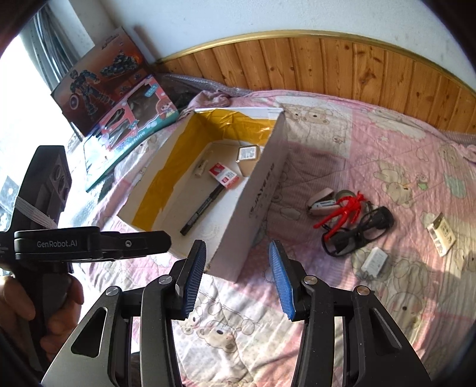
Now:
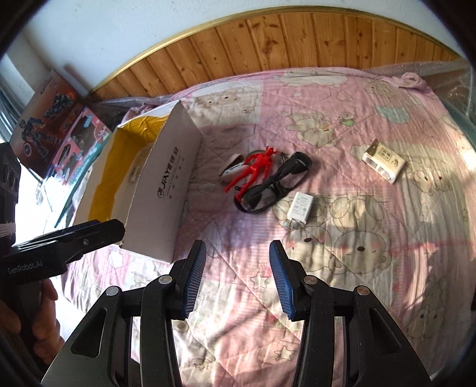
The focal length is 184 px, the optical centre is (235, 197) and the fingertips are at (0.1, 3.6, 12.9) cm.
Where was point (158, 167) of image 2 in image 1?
[256, 183]
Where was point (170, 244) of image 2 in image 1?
[239, 264]
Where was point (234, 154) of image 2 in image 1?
[327, 188]
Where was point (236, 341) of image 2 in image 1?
[282, 368]
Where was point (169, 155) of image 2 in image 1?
[267, 171]
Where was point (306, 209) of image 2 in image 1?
[380, 266]
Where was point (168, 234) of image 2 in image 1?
[241, 253]
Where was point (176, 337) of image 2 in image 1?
[221, 356]
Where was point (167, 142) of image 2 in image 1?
[268, 156]
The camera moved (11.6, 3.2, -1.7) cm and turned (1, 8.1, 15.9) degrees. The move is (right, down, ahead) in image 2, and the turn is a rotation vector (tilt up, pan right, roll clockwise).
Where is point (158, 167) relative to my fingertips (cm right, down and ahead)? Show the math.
Same point in image 1: (256, 183)
Lens distortion: too large to triangulate
Estimated depth ≈ 28.2 cm
Right of the camera ≈ -12.8 cm
Down from the camera ≈ -4.9 cm
From the fingertips = (right, down, depth) - fingertips = (-12.8, -4.9, 28.2) - (0.1, 3.6, 12.9) = (-12.9, -8.5, 15.3) cm
Between the fingers? no
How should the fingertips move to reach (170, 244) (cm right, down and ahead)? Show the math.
Same point in image 1: (239, 264)
Lens distortion: too large to triangulate
Estimated depth ≈ 30.8 cm
Right of the camera ≈ -11.7 cm
Down from the camera ≈ 8.4 cm
From the fingertips = (right, down, depth) - fingertips = (-11.7, 8.4, 30.8) - (0.1, 3.6, 12.9) = (-11.8, 4.8, 17.9) cm
Between the fingers? no
